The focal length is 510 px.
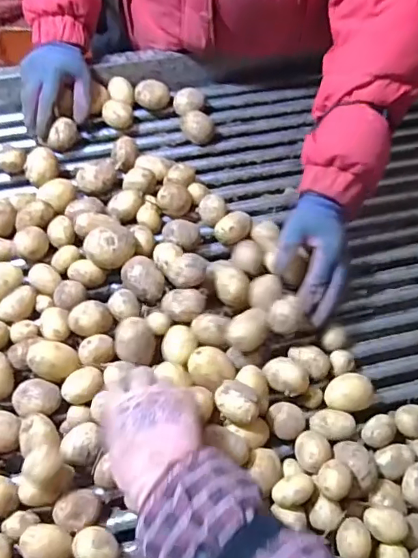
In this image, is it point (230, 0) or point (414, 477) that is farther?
point (230, 0)

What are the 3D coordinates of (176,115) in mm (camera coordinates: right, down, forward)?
(-50, -250, 802)

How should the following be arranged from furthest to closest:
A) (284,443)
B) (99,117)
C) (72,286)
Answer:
(99,117)
(72,286)
(284,443)

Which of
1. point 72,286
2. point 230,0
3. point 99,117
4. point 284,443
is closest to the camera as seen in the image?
point 284,443

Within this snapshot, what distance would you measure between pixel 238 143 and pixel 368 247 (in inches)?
10.35

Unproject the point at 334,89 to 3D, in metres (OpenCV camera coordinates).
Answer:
(0.153, -0.230, 0.636)

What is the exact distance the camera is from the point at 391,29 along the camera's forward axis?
1.932 ft

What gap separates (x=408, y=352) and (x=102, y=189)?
1.472 ft

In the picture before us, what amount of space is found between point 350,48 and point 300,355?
0.374 meters

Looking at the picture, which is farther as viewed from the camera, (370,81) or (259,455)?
(370,81)

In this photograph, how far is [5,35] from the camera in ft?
3.819

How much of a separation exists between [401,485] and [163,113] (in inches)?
24.49

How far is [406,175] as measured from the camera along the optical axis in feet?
2.520

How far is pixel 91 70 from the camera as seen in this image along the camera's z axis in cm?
77.7

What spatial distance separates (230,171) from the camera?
75.7 centimetres

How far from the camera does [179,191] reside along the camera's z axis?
0.675 m

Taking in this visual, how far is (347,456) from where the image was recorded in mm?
499

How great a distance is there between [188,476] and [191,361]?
19.7 centimetres

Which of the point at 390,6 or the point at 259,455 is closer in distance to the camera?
the point at 259,455

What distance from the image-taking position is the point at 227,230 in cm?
65.7

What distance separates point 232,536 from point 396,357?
0.354 meters

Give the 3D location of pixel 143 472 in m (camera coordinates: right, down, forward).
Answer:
(-0.051, 0.153, 0.390)

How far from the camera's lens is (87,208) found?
0.663 meters
